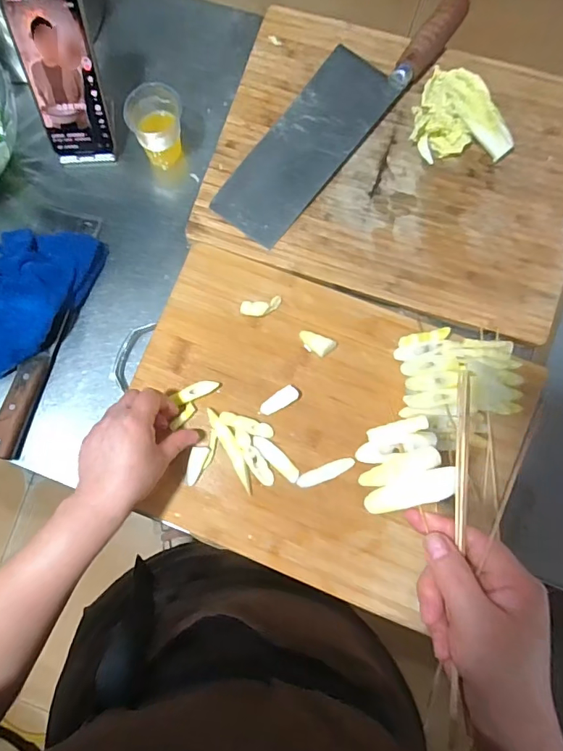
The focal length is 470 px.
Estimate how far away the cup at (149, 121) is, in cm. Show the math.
Endpoints: (155, 82), (159, 169)
True size ≈ 9.7 cm
Size in the image = √((159 - 155)² + (169 - 82)²) = 87 px
Distance from the camera = focal length · true size / size in the image = 470 · 9.7 / 87 = 52.4 cm
